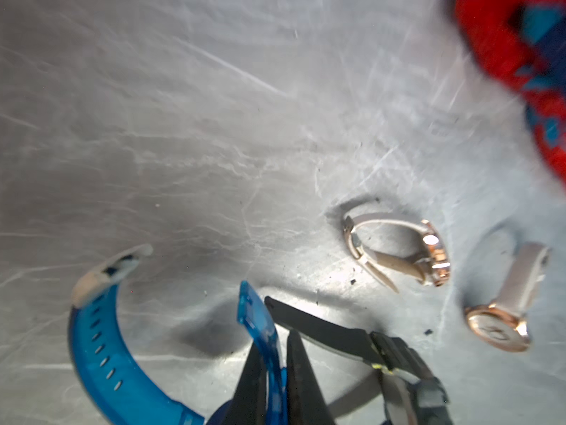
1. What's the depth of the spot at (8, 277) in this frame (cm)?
Around 11.7cm.
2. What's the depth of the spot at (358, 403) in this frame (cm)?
Around 16.2cm.
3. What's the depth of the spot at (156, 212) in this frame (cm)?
Around 12.7cm.
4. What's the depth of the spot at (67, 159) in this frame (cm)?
Around 11.6cm.
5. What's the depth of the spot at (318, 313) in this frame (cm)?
Around 15.0cm.
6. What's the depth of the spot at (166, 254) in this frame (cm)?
Around 13.0cm.
